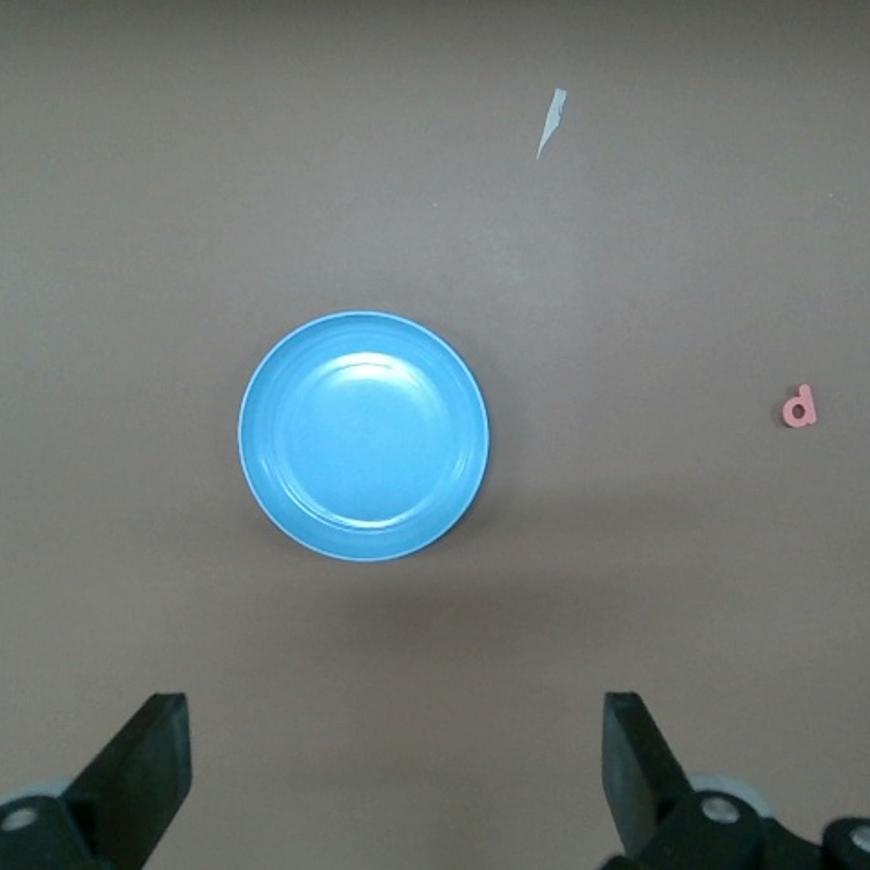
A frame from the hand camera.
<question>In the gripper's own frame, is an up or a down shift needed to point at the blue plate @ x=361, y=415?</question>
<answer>Up.</answer>
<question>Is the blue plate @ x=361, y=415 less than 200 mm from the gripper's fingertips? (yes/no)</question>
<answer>No.</answer>
